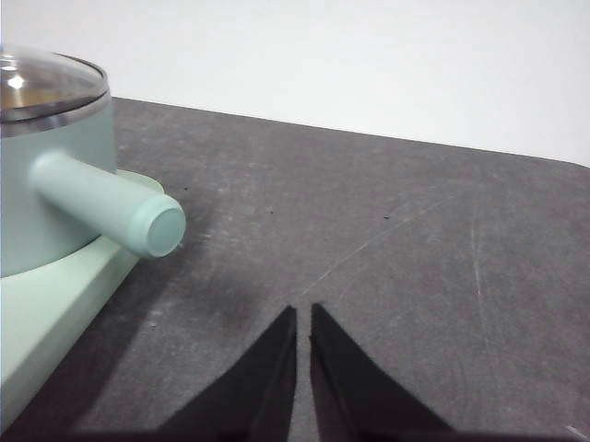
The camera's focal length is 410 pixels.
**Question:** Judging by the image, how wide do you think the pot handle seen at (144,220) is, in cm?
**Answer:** 2.8

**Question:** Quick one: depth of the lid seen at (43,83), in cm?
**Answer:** 29.5

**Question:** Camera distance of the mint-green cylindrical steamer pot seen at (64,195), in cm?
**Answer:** 21.0

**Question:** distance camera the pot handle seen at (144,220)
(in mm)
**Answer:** 188

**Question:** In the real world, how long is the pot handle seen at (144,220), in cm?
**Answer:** 8.7

